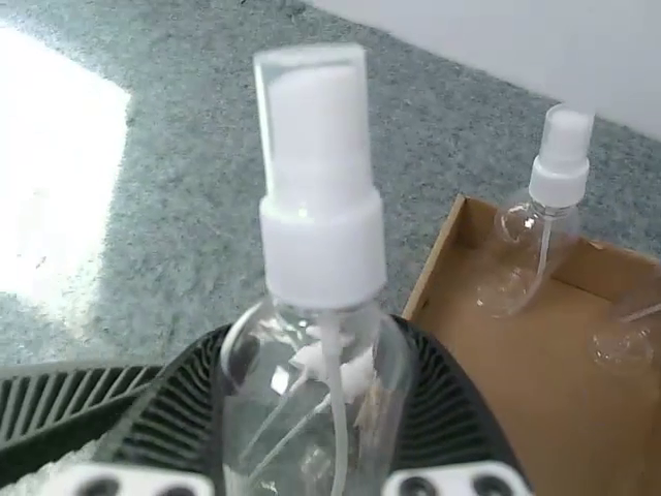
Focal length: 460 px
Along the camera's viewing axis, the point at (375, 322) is 110 mm out.
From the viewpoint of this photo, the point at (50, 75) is 486 mm away.
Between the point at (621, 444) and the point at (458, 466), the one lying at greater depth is the point at (621, 444).
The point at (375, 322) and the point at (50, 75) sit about 526 mm from each other.
